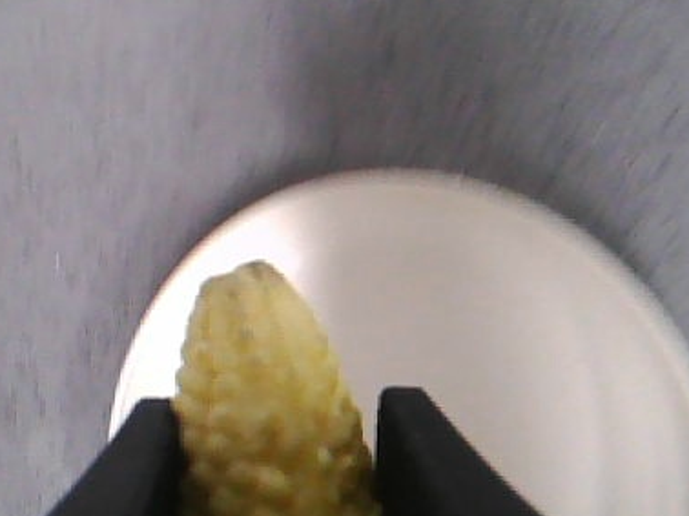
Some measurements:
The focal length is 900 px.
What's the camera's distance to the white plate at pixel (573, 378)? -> Depth: 0.289 m.
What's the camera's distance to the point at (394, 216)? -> Depth: 0.295 m.
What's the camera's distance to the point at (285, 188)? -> Depth: 0.325 m.
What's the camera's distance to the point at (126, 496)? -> Depth: 0.089 m.
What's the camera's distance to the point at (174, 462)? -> Depth: 0.102 m.
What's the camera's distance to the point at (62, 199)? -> Depth: 0.346 m.
